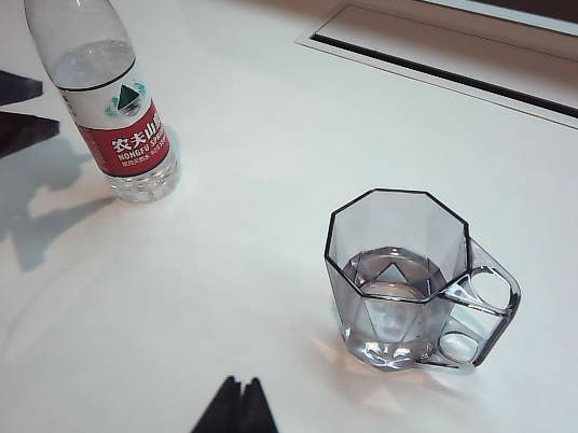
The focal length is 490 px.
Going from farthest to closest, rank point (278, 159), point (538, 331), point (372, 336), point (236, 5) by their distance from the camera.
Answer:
point (236, 5), point (278, 159), point (538, 331), point (372, 336)

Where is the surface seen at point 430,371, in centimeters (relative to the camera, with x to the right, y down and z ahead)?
(9.3, 10.2, 32.5)

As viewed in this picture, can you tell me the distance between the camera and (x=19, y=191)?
0.475 metres

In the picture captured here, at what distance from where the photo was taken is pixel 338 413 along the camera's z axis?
313mm

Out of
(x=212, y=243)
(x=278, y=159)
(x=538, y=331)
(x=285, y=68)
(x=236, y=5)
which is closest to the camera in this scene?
(x=538, y=331)

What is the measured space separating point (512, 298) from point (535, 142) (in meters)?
0.249

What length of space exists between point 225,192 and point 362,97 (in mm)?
185

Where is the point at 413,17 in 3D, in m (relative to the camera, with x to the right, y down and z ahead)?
(0.156, -0.250, 0.613)

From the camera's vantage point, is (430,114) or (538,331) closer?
(538,331)

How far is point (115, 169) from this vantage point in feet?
1.354

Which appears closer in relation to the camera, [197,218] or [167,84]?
[197,218]

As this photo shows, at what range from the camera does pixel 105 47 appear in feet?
1.120

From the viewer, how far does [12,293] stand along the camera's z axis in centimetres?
39.8

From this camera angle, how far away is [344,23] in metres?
0.621

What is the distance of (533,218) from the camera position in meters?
0.396

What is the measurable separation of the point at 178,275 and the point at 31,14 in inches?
8.27

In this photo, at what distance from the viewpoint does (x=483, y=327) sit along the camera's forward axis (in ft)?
1.120

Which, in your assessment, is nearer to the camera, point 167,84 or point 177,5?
point 167,84

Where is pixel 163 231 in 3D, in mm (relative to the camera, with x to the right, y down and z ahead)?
(-109, 13, 424)

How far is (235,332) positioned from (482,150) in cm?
27.8

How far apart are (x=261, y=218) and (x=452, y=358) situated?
0.189 meters

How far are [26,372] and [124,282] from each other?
90mm

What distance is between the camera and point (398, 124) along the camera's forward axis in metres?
0.486
